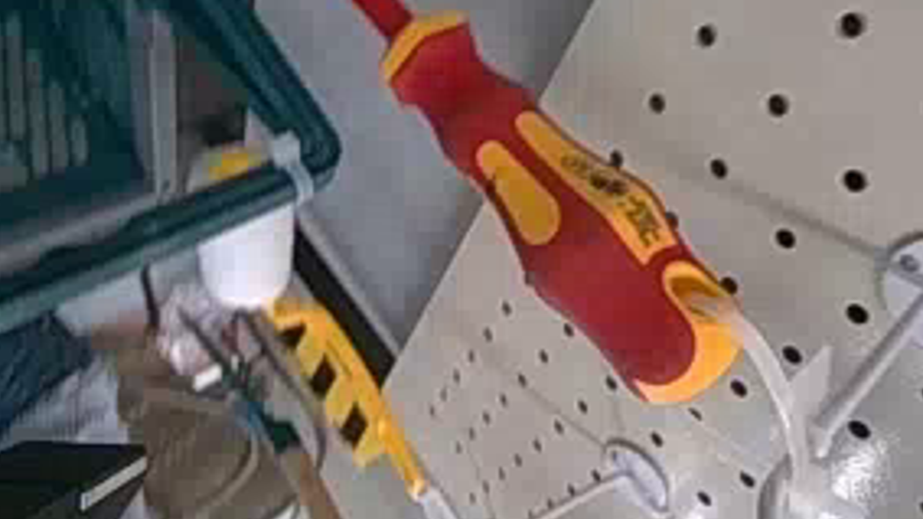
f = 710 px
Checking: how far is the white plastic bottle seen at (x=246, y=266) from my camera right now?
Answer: I'd estimate 0.308 m.
